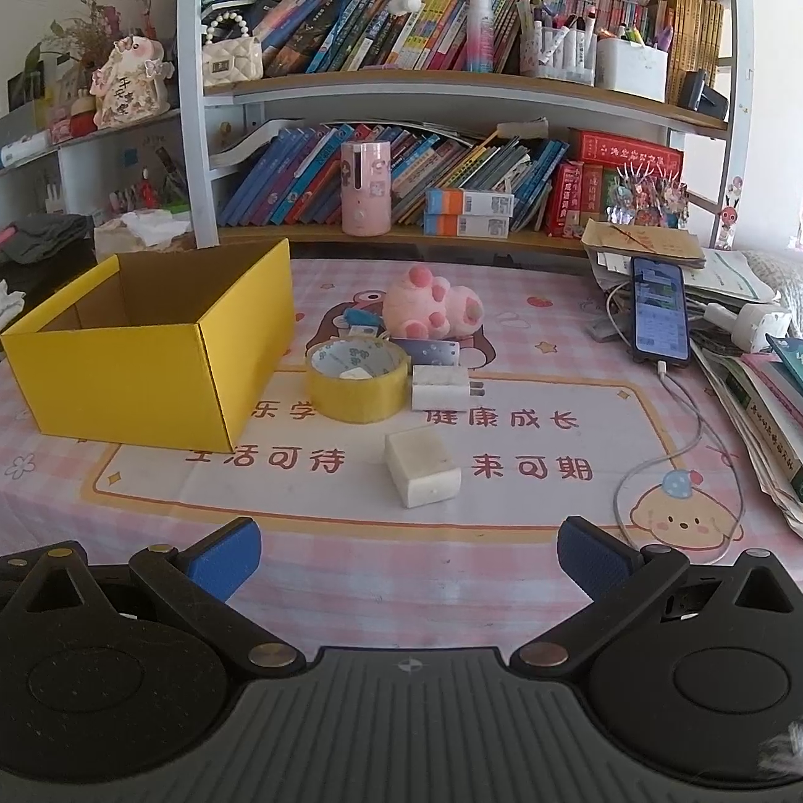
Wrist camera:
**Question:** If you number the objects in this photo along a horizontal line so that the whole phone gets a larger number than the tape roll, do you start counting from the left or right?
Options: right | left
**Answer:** left

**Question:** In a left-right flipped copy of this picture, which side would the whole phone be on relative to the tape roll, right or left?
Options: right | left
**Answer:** left

